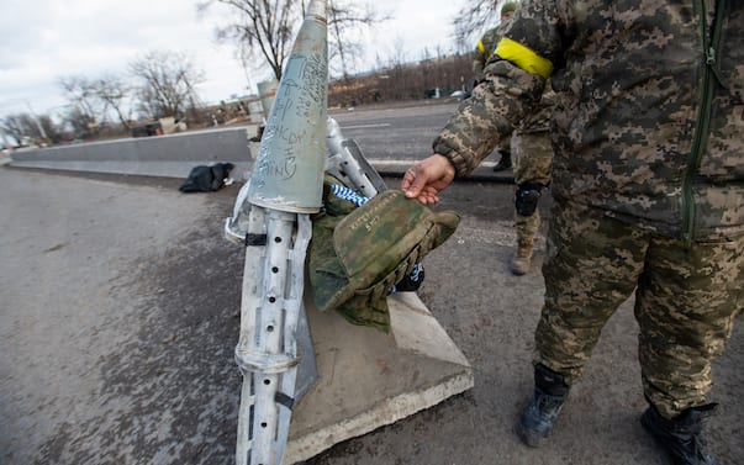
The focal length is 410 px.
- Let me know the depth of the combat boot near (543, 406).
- ~5.9 ft
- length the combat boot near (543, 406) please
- ~1.1 ft
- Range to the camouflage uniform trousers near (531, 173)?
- ~8.7 ft
